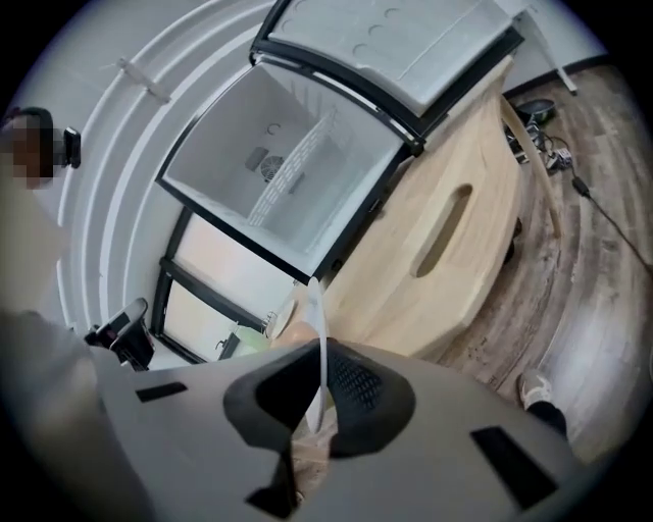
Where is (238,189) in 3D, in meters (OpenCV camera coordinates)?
(-0.288, -0.244, 0.437)

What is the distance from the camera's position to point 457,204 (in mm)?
134

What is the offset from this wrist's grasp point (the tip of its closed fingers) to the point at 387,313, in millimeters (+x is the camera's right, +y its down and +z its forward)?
(67, -4, 36)

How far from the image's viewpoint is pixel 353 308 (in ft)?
0.650

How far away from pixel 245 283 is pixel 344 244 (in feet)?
3.488

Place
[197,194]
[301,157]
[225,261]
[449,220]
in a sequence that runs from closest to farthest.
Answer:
[449,220] < [197,194] < [301,157] < [225,261]

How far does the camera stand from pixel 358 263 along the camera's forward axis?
0.268m

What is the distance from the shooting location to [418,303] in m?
0.117

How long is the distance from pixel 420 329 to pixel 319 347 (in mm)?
77

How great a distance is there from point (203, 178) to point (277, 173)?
0.824 feet

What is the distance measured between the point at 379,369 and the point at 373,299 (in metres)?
0.112

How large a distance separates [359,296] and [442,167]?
23.3 centimetres

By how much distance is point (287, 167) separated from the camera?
0.306 m

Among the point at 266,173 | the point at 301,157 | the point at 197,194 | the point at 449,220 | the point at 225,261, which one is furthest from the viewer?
the point at 225,261

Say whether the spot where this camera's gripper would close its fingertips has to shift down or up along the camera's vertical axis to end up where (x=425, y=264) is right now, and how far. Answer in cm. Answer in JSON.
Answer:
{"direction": "up", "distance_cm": 5.2}

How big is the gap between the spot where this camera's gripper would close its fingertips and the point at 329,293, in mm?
200

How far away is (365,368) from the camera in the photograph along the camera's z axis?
67mm

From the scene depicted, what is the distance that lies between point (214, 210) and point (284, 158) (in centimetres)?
30.5

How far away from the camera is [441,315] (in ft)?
0.306

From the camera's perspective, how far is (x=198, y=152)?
26.5 cm

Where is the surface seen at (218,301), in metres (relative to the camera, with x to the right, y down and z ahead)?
(-0.833, 0.291, 1.042)

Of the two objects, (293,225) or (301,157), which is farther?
(293,225)

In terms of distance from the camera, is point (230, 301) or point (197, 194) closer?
point (197, 194)

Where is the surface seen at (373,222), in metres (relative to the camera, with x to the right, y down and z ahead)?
(0.101, -0.087, 0.313)

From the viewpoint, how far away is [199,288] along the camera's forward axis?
3.283ft

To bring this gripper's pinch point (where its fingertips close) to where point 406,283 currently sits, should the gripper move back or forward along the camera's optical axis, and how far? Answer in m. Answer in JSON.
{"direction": "forward", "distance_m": 0.035}

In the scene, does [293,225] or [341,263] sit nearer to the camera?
[341,263]
